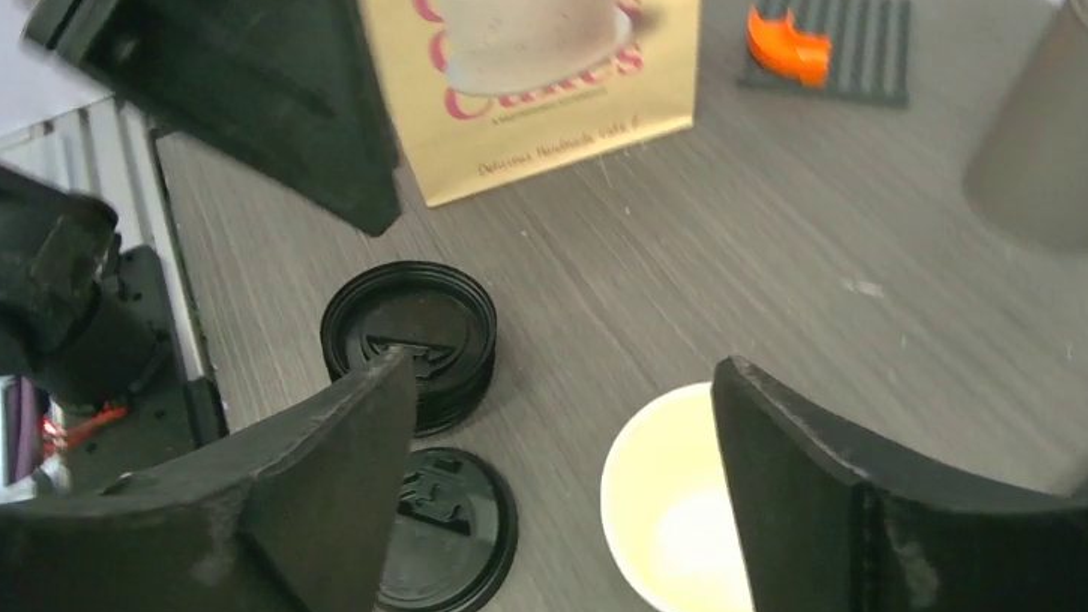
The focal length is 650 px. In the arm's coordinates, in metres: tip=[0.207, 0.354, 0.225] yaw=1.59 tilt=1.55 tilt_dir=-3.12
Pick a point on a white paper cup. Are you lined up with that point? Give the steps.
White paper cup: at (665, 497)
Spot straight below the gripper: (600, 598)
Gap right in the image ≈ 0.027 m
Gap up in the image ≈ 0.007 m
Image right, in the arm's axes = (cos(yaw), sin(yaw)) = (cos(1.59), sin(1.59)) = (-0.019, 1.000)
Image up, in the arm's axes = (-sin(yaw), cos(yaw)) = (-1.000, -0.019)
Move = gap right · image right + gap up · image up = 0.027 · (-0.019, 1.000) + 0.007 · (-1.000, -0.019) = (-0.008, 0.027) m
Target = tip + move = (0.207, 0.354) + (-0.008, 0.027) = (0.199, 0.381) m
Distance to move = √((-0.008)² + 0.027²) = 0.028 m
Lined up (within 0.02 m)? 0.028 ≥ 0.02, so no
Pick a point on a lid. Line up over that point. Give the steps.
Lid: at (413, 305)
Spot straight below the gripper: (600, 598)
Gap right in the image ≈ -0.100 m
Gap up in the image ≈ 0.146 m
Image right, in the arm's axes = (cos(yaw), sin(yaw)) = (cos(1.59), sin(1.59)) = (-0.019, 1.000)
Image up, in the arm's axes = (-sin(yaw), cos(yaw)) = (-1.000, -0.019)
Move = gap right · image right + gap up · image up = -0.100 · (-0.019, 1.000) + 0.146 · (-1.000, -0.019) = (-0.144, -0.103) m
Target = tip + move = (0.207, 0.354) + (-0.144, -0.103) = (0.063, 0.251) m
Distance to move = √((-0.144)² + (-0.103)²) = 0.177 m
Lined up before moving (within 0.02 m)? 0.177 ≥ 0.02, so no
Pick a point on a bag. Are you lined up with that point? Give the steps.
Bag: at (533, 17)
Spot straight below the gripper: (600, 598)
Gap right in the image ≈ -0.026 m
Gap up in the image ≈ 0.292 m
Image right, in the arm's axes = (cos(yaw), sin(yaw)) = (cos(1.59), sin(1.59)) = (-0.019, 1.000)
Image up, in the arm's axes = (-sin(yaw), cos(yaw)) = (-1.000, -0.019)
Move = gap right · image right + gap up · image up = -0.026 · (-0.019, 1.000) + 0.292 · (-1.000, -0.019) = (-0.292, -0.032) m
Target = tip + move = (0.207, 0.354) + (-0.292, -0.032) = (-0.085, 0.322) m
Distance to move = √((-0.292)² + (-0.032)²) = 0.294 m
Lined up (within 0.02 m)? 0.294 ≥ 0.02, so no
